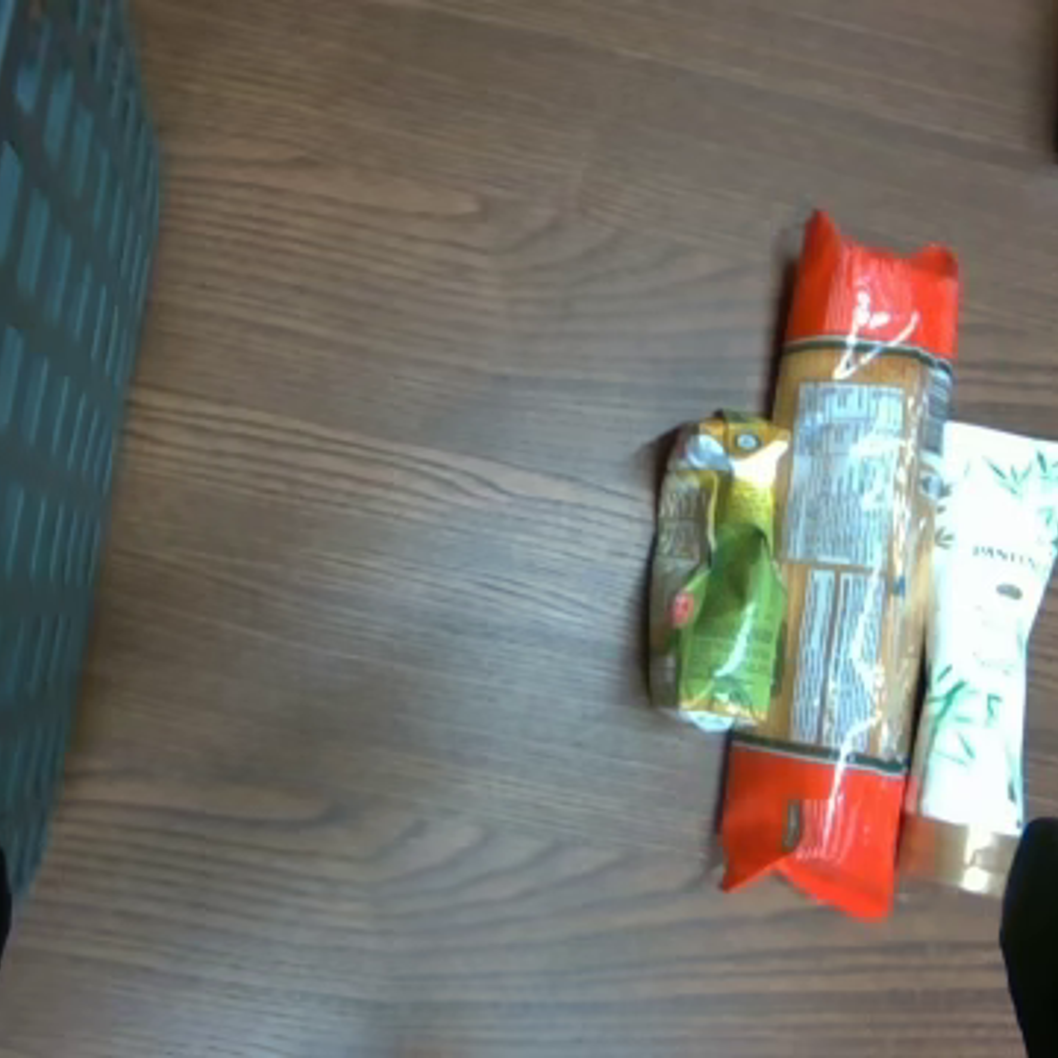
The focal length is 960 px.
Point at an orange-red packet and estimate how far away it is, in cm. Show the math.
Position in the image: (862, 383)
Endpoints: (802, 888), (881, 252)
Span in pixels = sqrt((881 - 802)**2 + (888 - 252)**2) = 641 px
Physical span ~ 28.1 cm
Depth = focal length * physical span / span in pixels = 960 * 28.1 / 641 = 42.1 cm
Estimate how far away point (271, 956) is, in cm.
41.3
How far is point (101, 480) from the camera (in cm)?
36.9
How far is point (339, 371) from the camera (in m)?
0.437
